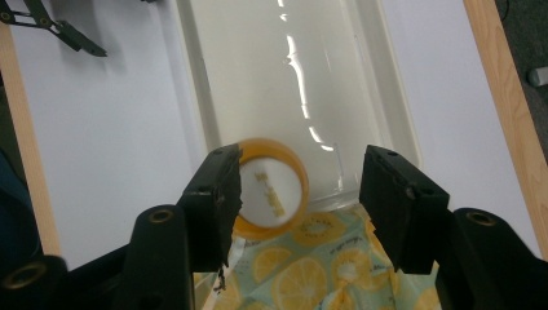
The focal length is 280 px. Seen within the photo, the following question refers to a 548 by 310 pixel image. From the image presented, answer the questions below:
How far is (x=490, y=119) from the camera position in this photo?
0.336 metres

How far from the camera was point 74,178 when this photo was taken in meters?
0.261

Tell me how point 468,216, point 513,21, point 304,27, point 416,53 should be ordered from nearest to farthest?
1. point 468,216
2. point 304,27
3. point 416,53
4. point 513,21

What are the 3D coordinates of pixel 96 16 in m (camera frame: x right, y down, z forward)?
(-0.175, -0.138, 0.275)

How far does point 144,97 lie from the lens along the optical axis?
0.276m

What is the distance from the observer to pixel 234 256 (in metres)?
0.215

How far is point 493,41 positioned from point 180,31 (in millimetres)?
392

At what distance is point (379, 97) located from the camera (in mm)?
311

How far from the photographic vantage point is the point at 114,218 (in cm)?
26.4

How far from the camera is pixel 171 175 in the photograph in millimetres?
274

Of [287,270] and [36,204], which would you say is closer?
[287,270]

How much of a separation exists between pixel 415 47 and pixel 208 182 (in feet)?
1.116

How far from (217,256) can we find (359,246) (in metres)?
0.185

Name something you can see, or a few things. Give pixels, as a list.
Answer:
- cap (272, 187)

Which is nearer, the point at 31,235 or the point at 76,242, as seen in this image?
the point at 76,242

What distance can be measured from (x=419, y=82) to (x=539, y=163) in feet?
0.685

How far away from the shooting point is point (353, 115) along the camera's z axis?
0.306m

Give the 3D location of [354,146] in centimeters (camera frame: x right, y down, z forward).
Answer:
(8.9, -1.0, 30.4)
